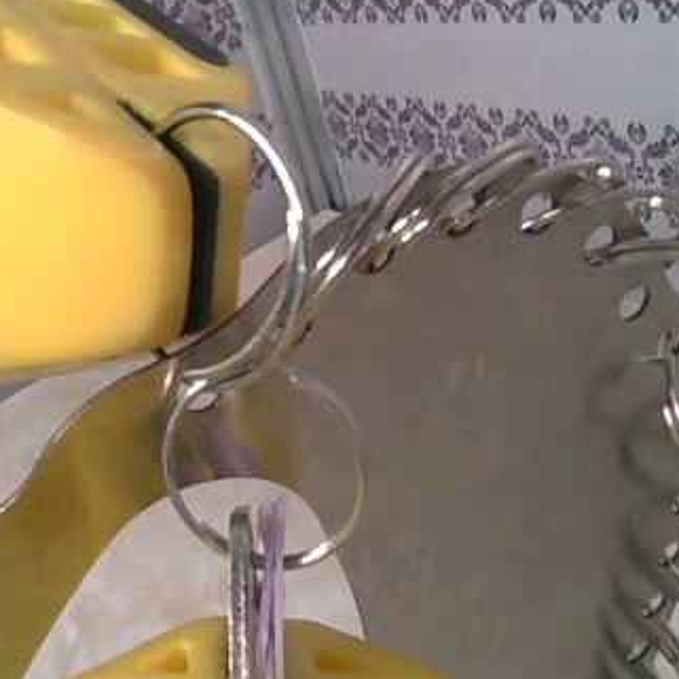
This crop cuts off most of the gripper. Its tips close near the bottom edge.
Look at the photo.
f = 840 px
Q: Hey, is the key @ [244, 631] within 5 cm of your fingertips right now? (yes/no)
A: yes
